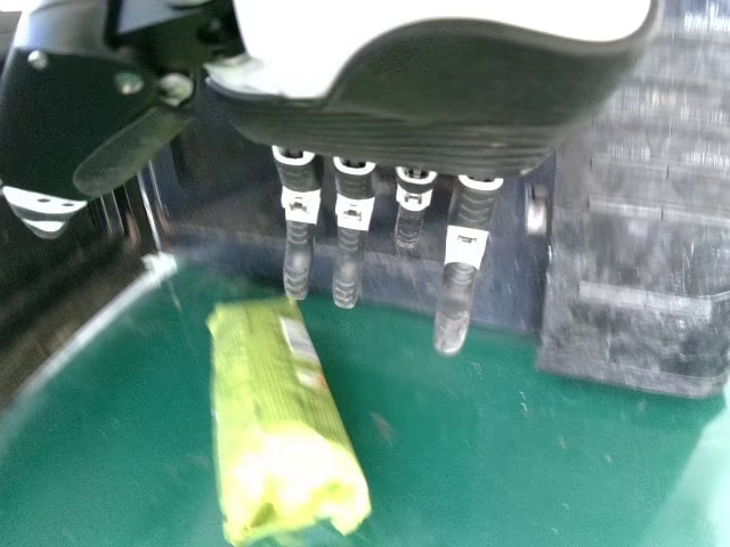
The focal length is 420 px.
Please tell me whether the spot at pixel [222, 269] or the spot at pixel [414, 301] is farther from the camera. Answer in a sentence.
Of the spot at pixel [222, 269] and the spot at pixel [414, 301], the one with the larger depth is the spot at pixel [222, 269].
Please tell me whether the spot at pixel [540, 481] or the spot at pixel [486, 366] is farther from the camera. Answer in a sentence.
Of the spot at pixel [540, 481] and the spot at pixel [486, 366], the one with the larger depth is the spot at pixel [486, 366].
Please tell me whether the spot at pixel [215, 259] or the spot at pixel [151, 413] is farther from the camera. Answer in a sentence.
Of the spot at pixel [215, 259] and the spot at pixel [151, 413], the one with the larger depth is the spot at pixel [215, 259].
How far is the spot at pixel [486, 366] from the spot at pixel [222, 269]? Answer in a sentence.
In the real scene, the spot at pixel [486, 366] and the spot at pixel [222, 269] are separated by 225 millimeters, point to point.
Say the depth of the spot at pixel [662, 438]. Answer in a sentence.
The spot at pixel [662, 438] is at a depth of 166 millimeters.
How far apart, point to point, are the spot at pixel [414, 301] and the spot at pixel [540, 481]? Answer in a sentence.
The Euclidean distance from the spot at pixel [414, 301] to the spot at pixel [540, 481] measures 139 millimeters.
